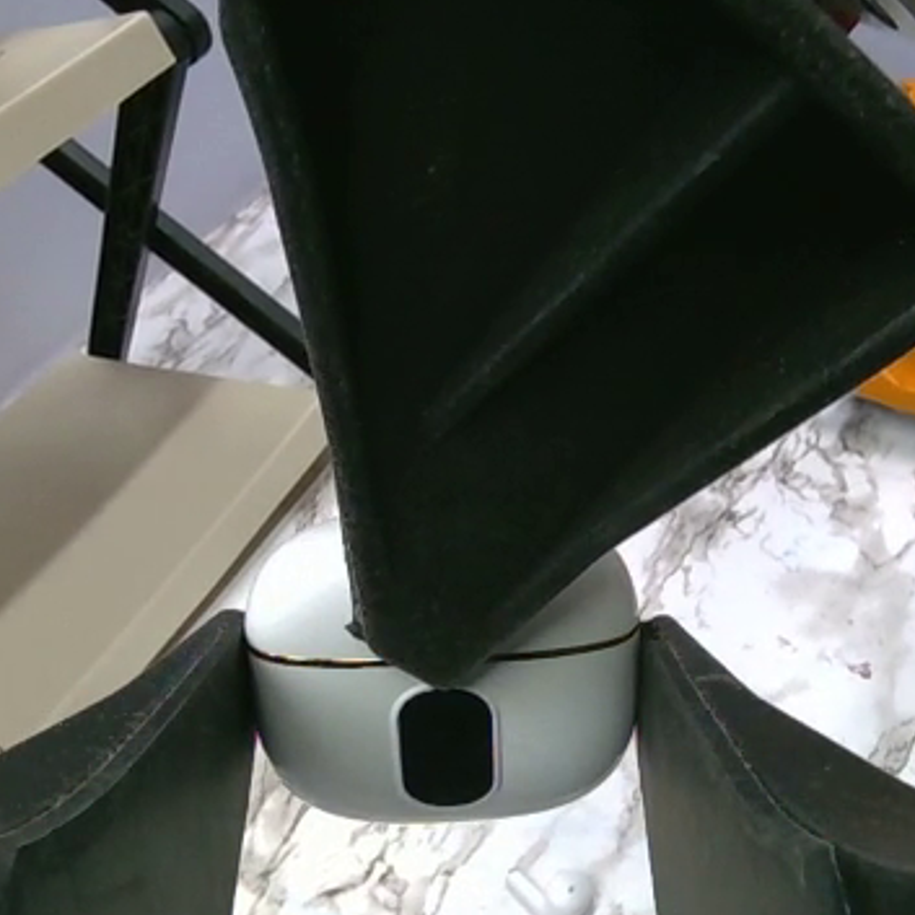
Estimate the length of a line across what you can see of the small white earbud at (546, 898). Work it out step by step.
Actual size ~ 2.7 cm
Edge pixels: (515, 896), (593, 903)
Size in the image = sqrt((593 - 515)**2 + (903 - 896)**2) = 78 px
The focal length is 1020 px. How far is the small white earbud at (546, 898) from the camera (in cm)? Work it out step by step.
Depth = focal length * actual size / size in the image = 1020 * 2.7 / 78 = 35.3 cm
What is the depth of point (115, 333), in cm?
63.7
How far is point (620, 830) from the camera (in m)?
0.358
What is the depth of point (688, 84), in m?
0.082
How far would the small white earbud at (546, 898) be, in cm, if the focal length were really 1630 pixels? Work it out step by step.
Depth = focal length * actual size / size in the image = 1630 * 2.7 / 78 = 56.4 cm
